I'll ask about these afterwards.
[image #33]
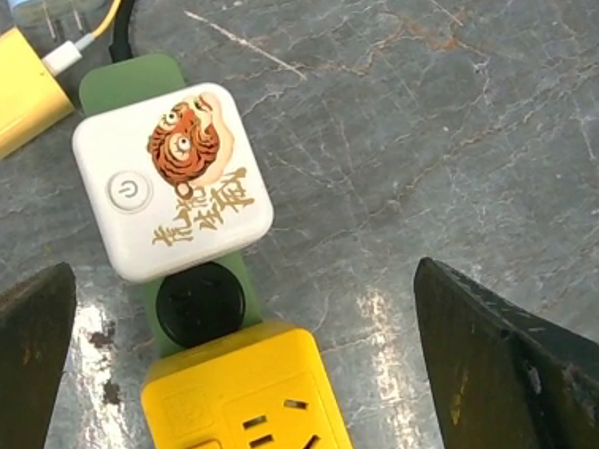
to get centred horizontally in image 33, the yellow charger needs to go right.
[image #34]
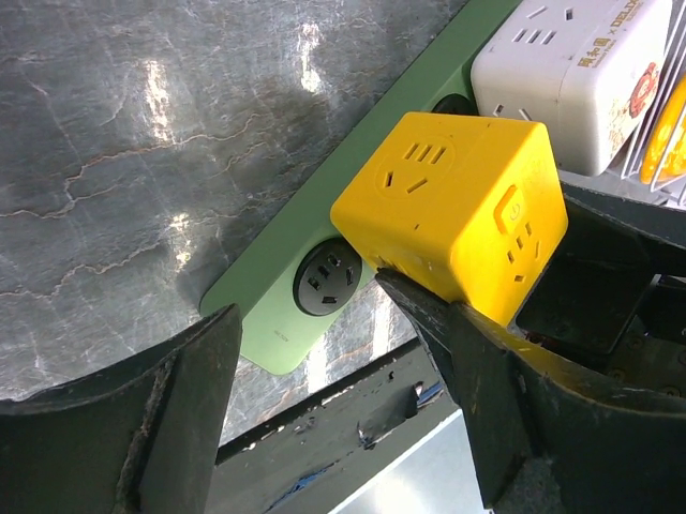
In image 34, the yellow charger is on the right.
